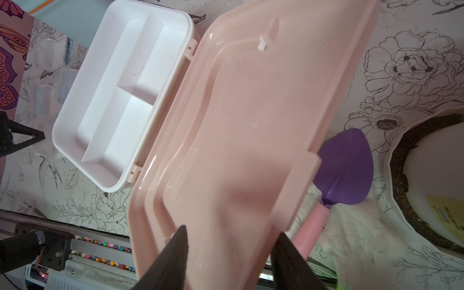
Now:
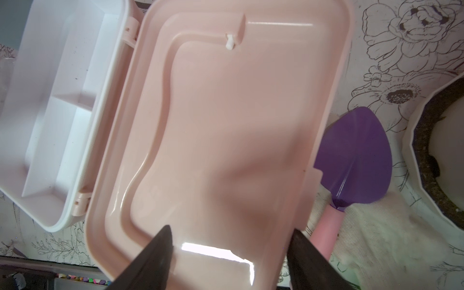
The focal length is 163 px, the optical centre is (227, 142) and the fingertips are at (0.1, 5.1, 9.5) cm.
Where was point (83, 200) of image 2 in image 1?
[136, 172]
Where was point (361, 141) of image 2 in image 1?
[351, 155]
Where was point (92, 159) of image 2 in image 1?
[147, 141]
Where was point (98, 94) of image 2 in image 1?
[159, 94]
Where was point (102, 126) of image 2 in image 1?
[158, 117]
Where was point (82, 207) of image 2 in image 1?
[135, 177]
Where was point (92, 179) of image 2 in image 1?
[143, 157]
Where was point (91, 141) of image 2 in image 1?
[149, 127]
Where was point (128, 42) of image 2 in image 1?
[188, 57]
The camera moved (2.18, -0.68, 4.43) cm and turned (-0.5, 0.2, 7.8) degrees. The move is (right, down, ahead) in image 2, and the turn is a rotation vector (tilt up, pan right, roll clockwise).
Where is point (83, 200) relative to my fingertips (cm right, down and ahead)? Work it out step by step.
Match in image 1: (136, 172)
Lens distortion: small
With the camera's turn undone = (136, 172) rotated by (0.5, -0.2, -7.8) degrees = (140, 183)
Shift in x = 140 - 83 = 57 px
Pixels from centre = 140 - 227 = -87 px
Depth = (focal length × move right - pixels from centre × move ahead) / shift = (163 × 2.18 - (-87) × 4.43) / 57 = (355.34 - (-385.41)) / 57 = 740.75 / 57 = 13.0 cm
Right of the camera ≈ -11.5 cm
Down from the camera ≈ 4.4 cm
Offset = (right, down, depth) - fingertips = (-11.5, 4.4, 13.0) - (0.1, 5.1, 9.5) = (-11.6, -0.7, 3.5) cm
Between the fingers? no
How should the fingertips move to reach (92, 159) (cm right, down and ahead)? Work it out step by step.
Match in image 1: (147, 141)
Lens distortion: small
With the camera's turn undone = (147, 141) rotated by (0.5, -0.2, -7.8) degrees = (147, 151)
Shift in x = 147 - 92 = 55 px
Pixels from centre = 147 - 227 = -80 px
Depth = (focal length × move right - pixels from centre × move ahead) / shift = (163 × 2.18 - (-80) × 4.43) / 55 = (355.34 - (-354.4)) / 55 = 709.74 / 55 = 12.9 cm
Right of the camera = (x - centre x) × depth / focal length = (92 - 227) × 12.9 / 163 = -10.7 cm
Down from the camera = (y - centre y) × depth / focal length = (159 - 142) × 12.9 / 163 = 1.3 cm
Offset = (right, down, depth) - fingertips = (-10.7, 1.3, 12.9) - (0.1, 5.1, 9.5) = (-10.8, -3.8, 3.4) cm
Between the fingers? no
